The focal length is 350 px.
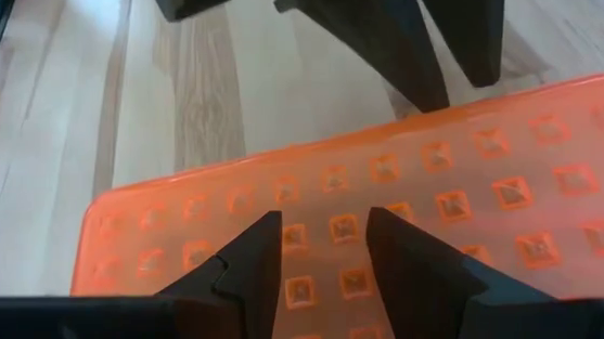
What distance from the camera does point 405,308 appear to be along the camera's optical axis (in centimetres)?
8.3

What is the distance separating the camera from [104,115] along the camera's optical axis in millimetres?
204

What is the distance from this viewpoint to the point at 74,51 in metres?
0.233

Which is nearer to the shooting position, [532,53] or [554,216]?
[554,216]

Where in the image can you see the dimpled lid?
[402,173]

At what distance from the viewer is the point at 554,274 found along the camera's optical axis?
0.095 meters

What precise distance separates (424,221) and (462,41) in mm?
75

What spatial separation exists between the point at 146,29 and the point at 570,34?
0.777 feet

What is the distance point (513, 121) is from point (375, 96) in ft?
0.226

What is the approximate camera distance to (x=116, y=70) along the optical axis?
0.217m

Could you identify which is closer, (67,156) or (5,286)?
(5,286)

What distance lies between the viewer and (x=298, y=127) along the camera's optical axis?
17.4cm

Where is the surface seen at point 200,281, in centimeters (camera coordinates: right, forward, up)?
(-1.8, 6.3, -2.0)

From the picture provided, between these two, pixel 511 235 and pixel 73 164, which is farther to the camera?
pixel 73 164

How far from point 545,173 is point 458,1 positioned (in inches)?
2.84

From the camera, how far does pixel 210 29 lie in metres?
0.213

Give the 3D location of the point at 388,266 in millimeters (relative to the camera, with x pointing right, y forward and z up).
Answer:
(22, 92, -25)

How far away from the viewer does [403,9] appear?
115 mm
